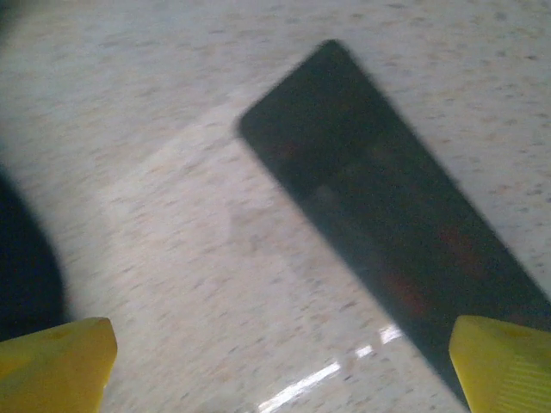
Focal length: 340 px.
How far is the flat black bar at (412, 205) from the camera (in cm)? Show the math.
Actual span ≈ 6.4 cm
Edge pixels: (347, 261), (448, 176)
Span in the image = √((448 - 347)² + (261 - 176)²) = 132 px
Distance from the camera = focal length · actual span / span in the image = 340 · 6.4 / 132 = 16.5 cm
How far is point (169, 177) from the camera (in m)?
0.197
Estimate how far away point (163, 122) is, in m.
0.193
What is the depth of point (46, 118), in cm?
19.9
